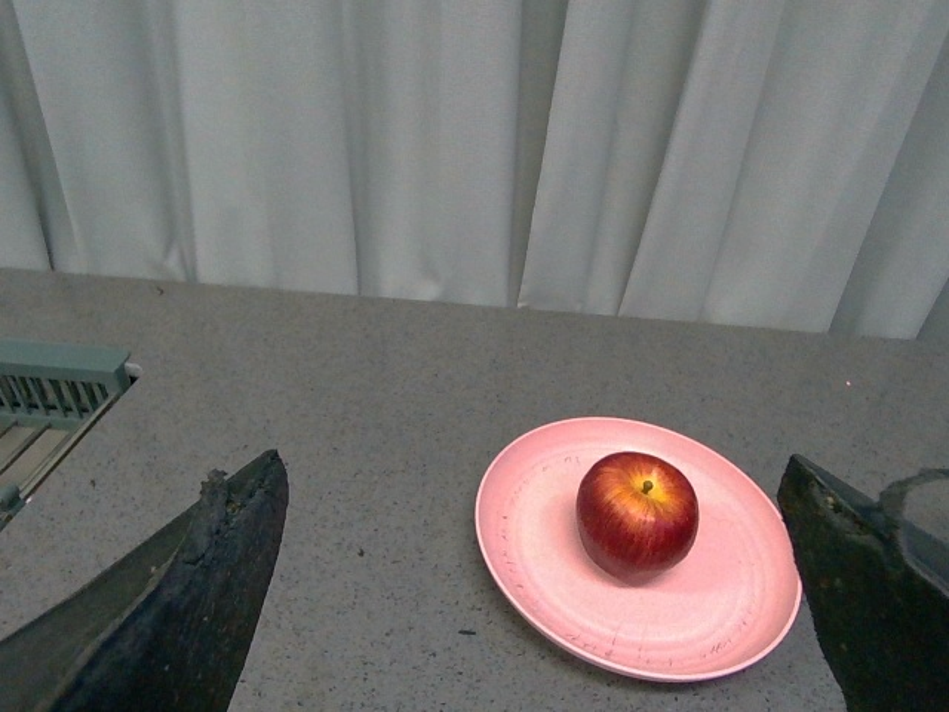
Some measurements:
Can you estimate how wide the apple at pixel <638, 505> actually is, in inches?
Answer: 3.2 inches
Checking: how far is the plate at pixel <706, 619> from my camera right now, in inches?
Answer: 15.1 inches
